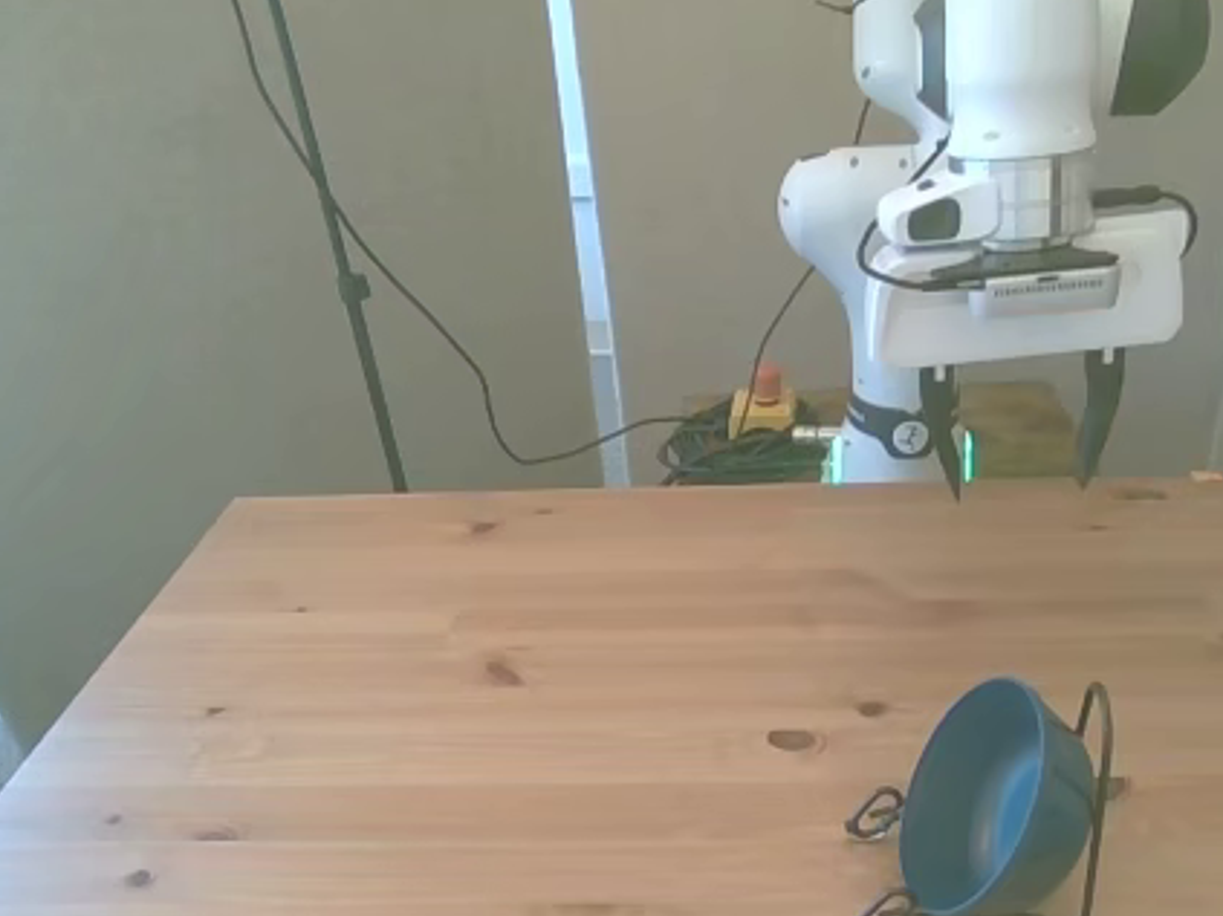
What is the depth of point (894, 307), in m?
0.70
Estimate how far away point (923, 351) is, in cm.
71.4
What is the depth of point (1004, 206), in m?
0.65
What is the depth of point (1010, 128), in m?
0.63
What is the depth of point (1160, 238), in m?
0.68
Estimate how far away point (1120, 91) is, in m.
0.70
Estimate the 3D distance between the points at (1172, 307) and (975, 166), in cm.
15.7
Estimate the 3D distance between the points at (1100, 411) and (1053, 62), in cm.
22.3
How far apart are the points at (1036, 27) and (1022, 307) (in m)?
0.16
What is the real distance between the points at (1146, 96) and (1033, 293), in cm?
14.4
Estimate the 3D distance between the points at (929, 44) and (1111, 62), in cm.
11.3
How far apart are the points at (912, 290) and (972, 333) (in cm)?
4.8
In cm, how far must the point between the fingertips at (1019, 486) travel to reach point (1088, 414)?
6.8
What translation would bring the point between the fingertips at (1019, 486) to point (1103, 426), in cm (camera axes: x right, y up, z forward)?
4.7, 3.8, -3.2
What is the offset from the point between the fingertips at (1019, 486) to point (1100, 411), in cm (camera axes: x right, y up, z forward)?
4.4, 4.6, -3.7
